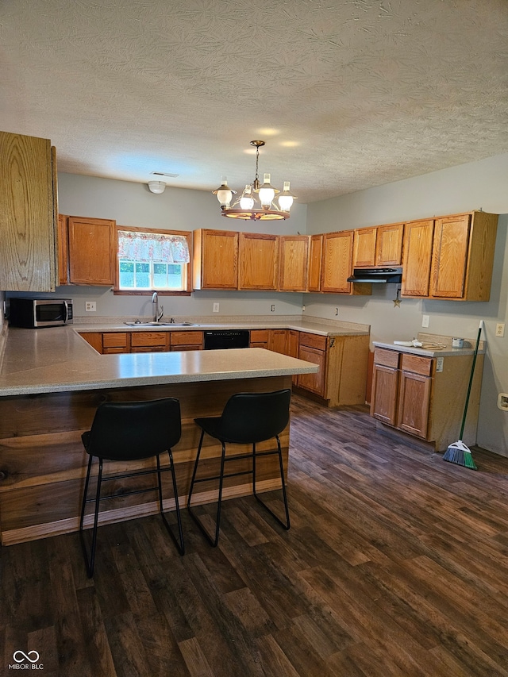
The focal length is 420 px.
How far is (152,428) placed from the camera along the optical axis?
6.88 ft

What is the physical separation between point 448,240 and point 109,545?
3545 mm

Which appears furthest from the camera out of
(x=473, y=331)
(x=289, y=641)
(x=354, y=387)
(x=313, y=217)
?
(x=313, y=217)

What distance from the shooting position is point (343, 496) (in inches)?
115

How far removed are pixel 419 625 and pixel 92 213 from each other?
16.4 ft

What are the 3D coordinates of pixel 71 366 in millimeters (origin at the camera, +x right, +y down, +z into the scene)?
(-1045, 159, 2414)

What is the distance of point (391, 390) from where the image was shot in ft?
13.5

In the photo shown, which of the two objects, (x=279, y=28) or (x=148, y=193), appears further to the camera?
(x=148, y=193)

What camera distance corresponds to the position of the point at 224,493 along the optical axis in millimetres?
2848

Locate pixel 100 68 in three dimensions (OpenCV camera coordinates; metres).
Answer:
(-0.85, -1.49, 2.33)

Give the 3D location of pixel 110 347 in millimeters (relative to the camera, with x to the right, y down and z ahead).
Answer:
(-1610, 98, 4750)

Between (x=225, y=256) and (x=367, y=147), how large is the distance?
2471 mm

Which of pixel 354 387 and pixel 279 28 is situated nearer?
pixel 279 28

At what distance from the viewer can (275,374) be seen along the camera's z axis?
2.56 meters

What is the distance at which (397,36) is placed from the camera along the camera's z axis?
6.36 ft

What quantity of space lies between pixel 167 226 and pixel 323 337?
8.15 ft

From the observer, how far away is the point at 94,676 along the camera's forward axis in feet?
5.03

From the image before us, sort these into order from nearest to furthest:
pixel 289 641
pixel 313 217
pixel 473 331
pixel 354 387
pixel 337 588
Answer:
pixel 289 641 → pixel 337 588 → pixel 473 331 → pixel 354 387 → pixel 313 217

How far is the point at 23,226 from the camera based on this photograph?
7.16 feet

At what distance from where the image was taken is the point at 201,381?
2.35 m

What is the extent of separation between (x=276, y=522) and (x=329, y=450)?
51.0 inches

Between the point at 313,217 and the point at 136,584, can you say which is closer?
the point at 136,584

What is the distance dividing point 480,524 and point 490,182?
2.83 m
